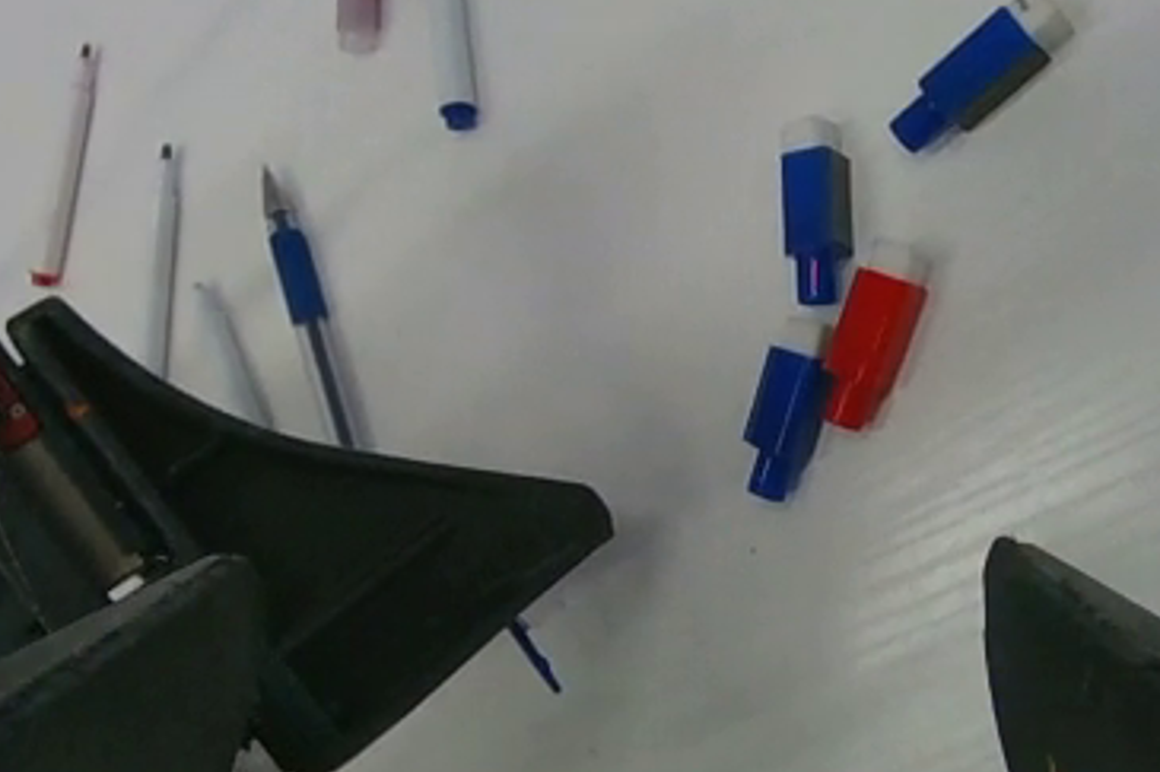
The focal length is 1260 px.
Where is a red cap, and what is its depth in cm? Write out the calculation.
Position in the image: (875, 331)
Edges: (839, 428), (895, 275)
Size in pixels = √((895 − 839)² + (428 − 275)²) = 163 px
Actual size ≈ 3.4 cm
Distance = focal length × actual size / size in pixels = 1260 × 3.4 / 163 = 26.3 cm
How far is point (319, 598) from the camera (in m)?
0.239
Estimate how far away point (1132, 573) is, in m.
0.241
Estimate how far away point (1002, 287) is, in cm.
25.8
